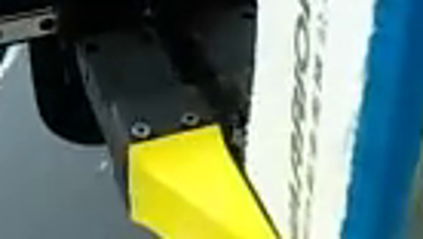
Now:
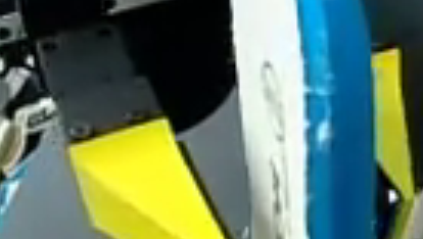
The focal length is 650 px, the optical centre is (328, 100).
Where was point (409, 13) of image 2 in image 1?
out of view
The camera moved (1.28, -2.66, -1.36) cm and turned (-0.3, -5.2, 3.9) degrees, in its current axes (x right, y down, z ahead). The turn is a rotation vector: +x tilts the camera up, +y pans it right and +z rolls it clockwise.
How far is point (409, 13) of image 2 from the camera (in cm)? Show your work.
Same point in image 1: out of view, so can't triangulate
Estimated depth ≈ 29.4 cm
